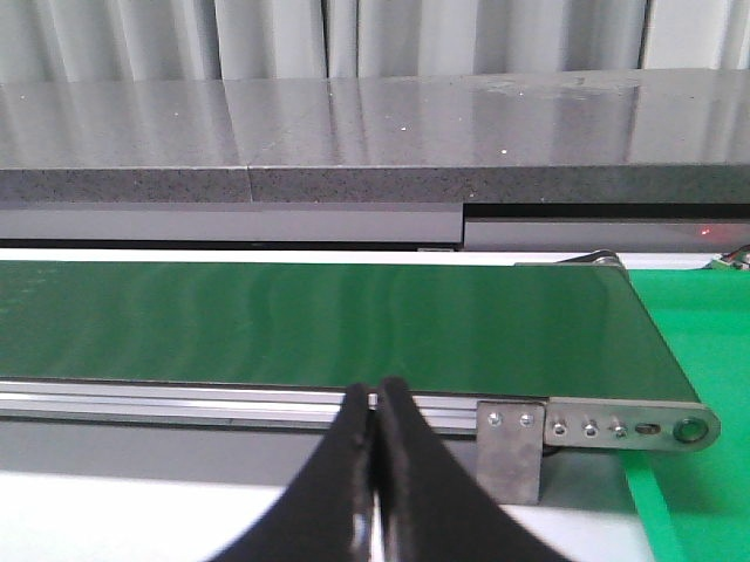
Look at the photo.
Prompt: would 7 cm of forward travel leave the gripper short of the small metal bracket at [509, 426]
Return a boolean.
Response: true

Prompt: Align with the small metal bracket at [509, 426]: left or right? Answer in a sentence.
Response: Compared with the jaws, the small metal bracket at [509, 426] is off to the right.

